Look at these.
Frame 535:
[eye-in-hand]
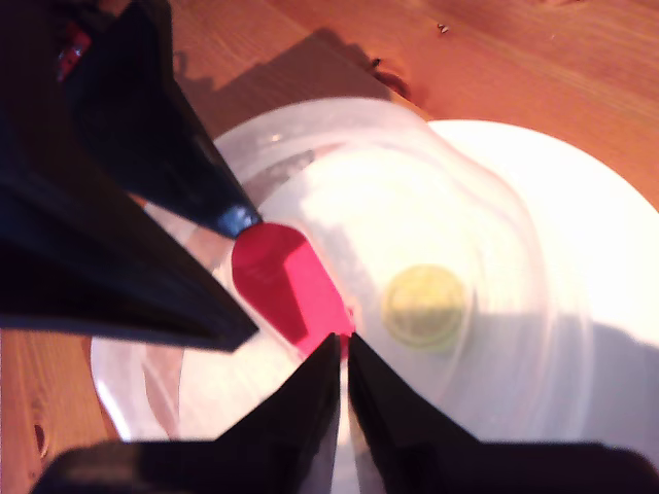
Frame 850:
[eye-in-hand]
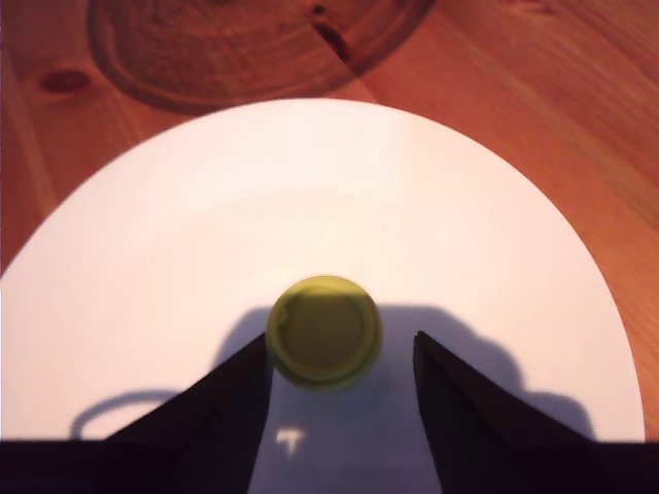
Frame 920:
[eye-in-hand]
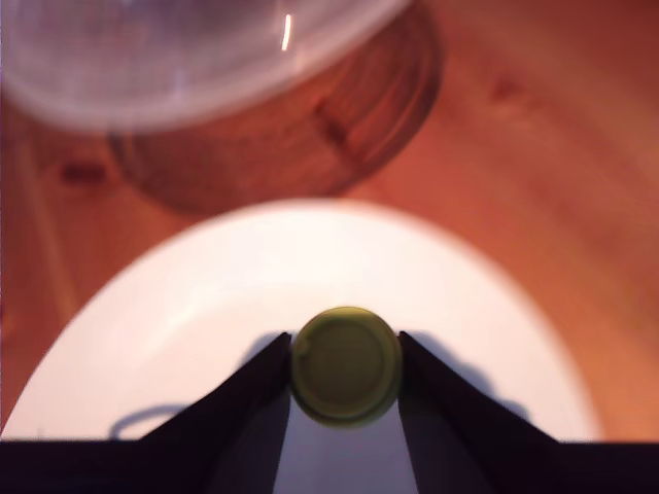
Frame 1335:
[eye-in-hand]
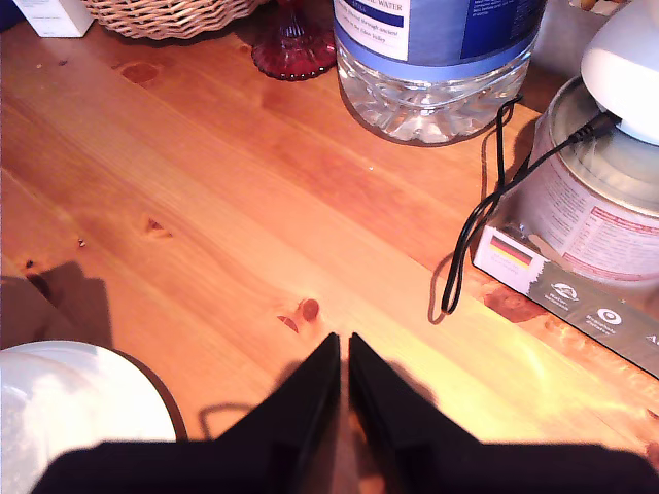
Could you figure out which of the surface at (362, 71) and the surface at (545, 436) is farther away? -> the surface at (362, 71)
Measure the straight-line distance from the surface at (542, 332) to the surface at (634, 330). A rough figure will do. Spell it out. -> five centimetres
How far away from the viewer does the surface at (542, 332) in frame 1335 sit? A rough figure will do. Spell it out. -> thirty-one centimetres
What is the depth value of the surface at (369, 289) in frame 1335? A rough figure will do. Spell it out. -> thirty-three centimetres
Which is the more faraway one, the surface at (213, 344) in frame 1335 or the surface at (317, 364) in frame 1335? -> the surface at (213, 344) in frame 1335
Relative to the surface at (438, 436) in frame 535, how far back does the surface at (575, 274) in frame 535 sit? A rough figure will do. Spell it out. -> nine centimetres
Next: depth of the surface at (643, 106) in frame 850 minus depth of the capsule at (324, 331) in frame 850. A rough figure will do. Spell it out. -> seven centimetres
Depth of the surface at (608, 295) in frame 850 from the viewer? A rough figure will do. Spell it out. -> fourteen centimetres
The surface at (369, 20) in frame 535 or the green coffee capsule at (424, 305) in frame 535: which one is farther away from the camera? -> the surface at (369, 20) in frame 535
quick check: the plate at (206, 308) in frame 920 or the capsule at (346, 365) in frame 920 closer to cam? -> the capsule
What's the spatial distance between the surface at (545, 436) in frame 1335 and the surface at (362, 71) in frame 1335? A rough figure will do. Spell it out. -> twenty-seven centimetres
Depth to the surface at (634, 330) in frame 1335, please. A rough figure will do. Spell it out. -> twenty-seven centimetres
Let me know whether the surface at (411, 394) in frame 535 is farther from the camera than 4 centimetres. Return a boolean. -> true
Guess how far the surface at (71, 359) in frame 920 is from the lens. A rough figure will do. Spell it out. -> eighteen centimetres
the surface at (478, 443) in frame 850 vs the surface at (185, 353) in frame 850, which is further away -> the surface at (185, 353) in frame 850
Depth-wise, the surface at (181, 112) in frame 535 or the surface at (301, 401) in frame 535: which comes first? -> the surface at (301, 401) in frame 535
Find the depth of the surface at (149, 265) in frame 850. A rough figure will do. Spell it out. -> seventeen centimetres
